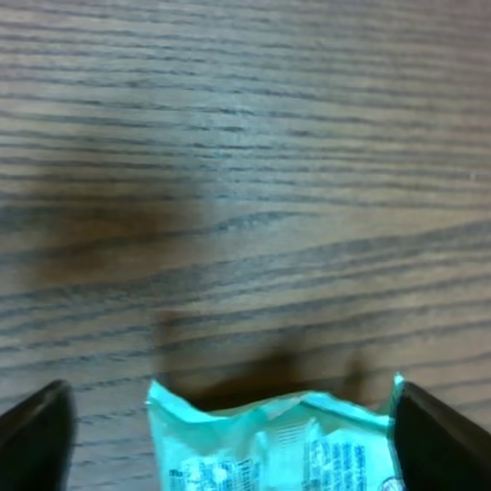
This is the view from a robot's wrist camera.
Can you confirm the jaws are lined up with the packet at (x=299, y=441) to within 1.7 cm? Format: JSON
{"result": false}
